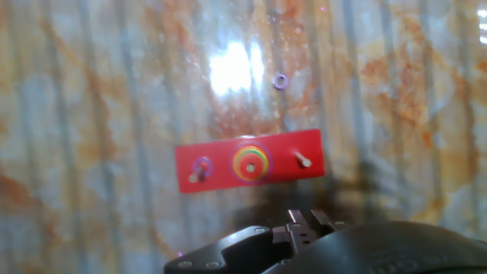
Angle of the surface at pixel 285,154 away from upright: 87°
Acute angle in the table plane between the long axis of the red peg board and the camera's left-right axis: 7°
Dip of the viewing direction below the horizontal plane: 86°
